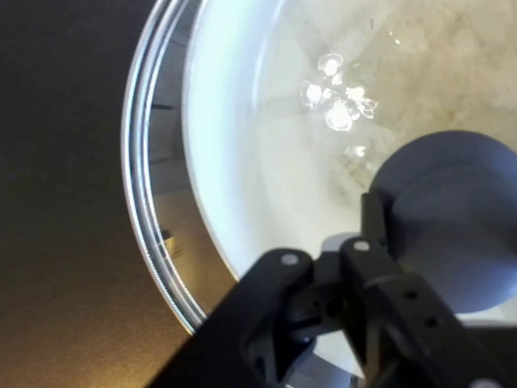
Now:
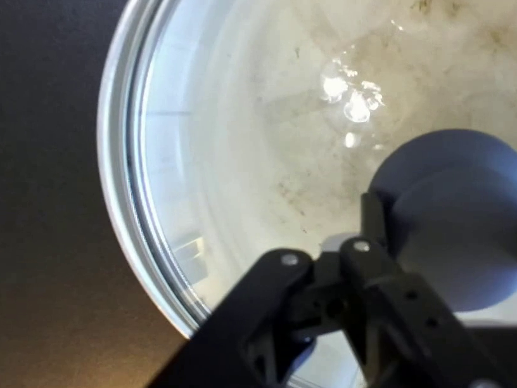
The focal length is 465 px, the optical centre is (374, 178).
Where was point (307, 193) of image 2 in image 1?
hidden
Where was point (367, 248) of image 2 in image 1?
on the gripper
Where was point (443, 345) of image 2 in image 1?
on the gripper
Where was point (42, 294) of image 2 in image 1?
[118, 253]
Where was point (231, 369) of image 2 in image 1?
on the gripper
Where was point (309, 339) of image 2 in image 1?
on the gripper
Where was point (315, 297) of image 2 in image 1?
on the gripper
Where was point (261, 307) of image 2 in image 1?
on the gripper
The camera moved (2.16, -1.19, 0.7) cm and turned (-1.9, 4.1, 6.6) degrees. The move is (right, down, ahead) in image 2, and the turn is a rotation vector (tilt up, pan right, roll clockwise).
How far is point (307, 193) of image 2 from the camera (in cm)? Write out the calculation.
In image 1: hidden, so can't triangulate
Depth by eye ~ 24.9 cm
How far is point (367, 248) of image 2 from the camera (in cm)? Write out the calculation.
In image 1: it moves with the camera, so can't triangulate
Depth by eye ~ 12.4 cm
